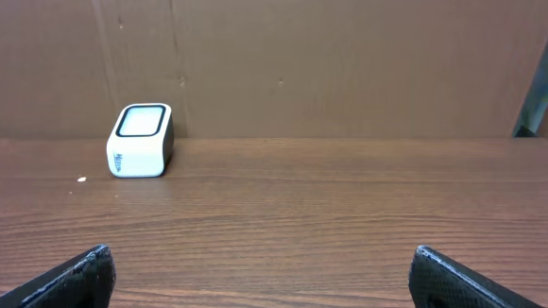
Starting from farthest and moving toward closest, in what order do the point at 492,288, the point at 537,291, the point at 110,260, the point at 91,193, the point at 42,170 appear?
the point at 42,170, the point at 91,193, the point at 537,291, the point at 110,260, the point at 492,288

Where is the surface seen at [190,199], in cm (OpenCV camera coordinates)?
(-12.1, 6.6, 43.9)

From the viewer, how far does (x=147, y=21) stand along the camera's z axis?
0.546 metres

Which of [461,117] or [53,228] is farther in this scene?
[461,117]

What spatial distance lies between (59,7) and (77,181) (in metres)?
0.326

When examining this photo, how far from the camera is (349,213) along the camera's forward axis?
1.357ft

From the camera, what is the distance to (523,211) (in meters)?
0.424

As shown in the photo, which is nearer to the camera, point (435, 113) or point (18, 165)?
point (18, 165)

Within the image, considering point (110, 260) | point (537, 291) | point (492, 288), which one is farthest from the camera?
point (537, 291)

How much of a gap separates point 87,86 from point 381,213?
593mm

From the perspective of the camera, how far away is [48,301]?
6.5 centimetres

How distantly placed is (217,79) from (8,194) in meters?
0.390

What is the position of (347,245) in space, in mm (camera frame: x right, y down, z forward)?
(84, 106, 360)

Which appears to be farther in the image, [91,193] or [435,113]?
[435,113]

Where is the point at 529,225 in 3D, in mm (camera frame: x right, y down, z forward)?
(320, 89, 397)

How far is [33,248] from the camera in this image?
0.345 m

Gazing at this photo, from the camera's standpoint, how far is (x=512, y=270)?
1.081 feet

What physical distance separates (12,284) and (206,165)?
0.298 meters

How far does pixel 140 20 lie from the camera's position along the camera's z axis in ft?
1.791

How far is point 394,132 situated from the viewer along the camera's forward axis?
64.8cm

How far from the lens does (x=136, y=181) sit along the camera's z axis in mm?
481

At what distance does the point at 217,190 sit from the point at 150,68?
0.297 meters

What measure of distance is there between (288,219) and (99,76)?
0.478 m
